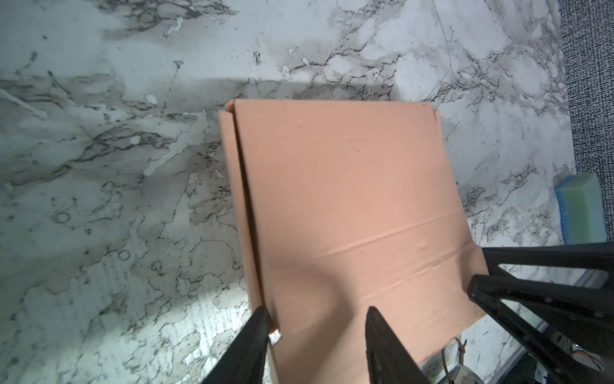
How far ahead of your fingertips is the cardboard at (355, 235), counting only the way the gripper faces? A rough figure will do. 3 cm
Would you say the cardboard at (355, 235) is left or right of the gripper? right
